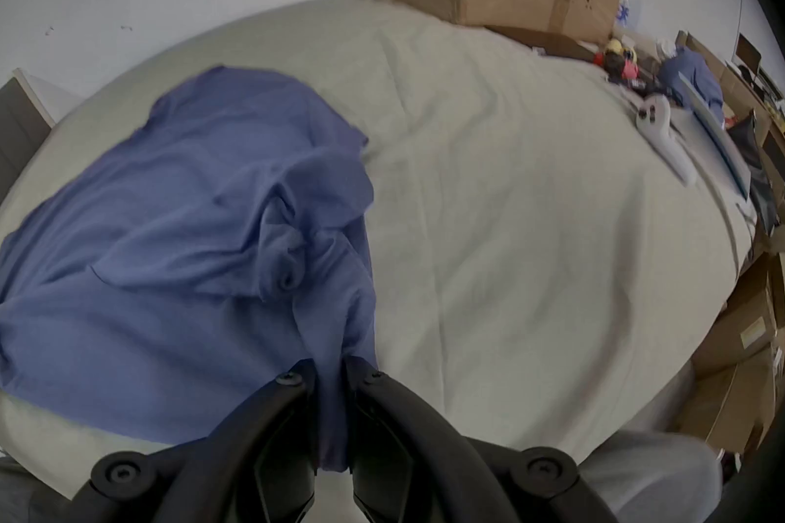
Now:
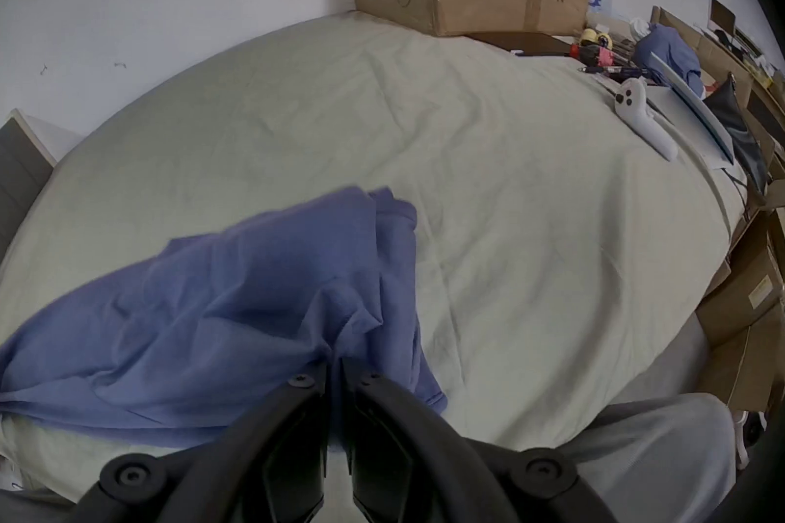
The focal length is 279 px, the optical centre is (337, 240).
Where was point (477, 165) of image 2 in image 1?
[487, 161]
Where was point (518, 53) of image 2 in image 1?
[540, 52]
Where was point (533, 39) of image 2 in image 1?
[557, 40]
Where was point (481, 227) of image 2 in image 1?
[485, 231]
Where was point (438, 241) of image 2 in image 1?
[436, 241]
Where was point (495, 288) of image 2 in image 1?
[494, 303]
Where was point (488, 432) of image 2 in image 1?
hidden
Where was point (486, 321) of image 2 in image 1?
[479, 339]
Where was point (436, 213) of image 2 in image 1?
[437, 209]
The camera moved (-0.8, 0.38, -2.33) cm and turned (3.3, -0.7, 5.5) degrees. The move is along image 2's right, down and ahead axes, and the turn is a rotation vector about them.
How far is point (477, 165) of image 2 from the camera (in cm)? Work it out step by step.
Same point in image 1: (487, 161)
Lens distortion: too large to triangulate
Depth by eye ~ 22.4 cm
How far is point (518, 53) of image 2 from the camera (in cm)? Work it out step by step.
Same point in image 1: (540, 52)
Lens distortion: too large to triangulate
Depth by eye ~ 35.4 cm
